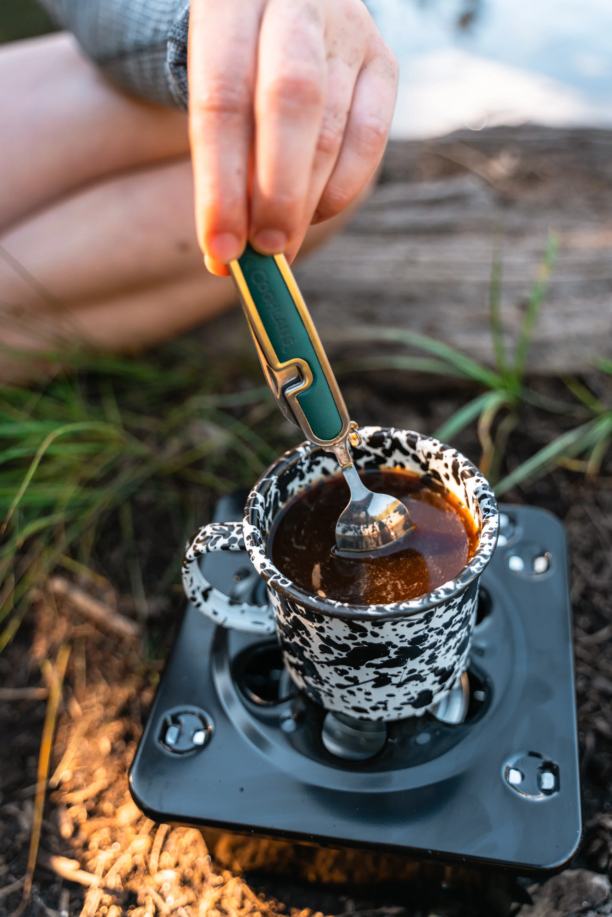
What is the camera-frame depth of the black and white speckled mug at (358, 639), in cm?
41.0
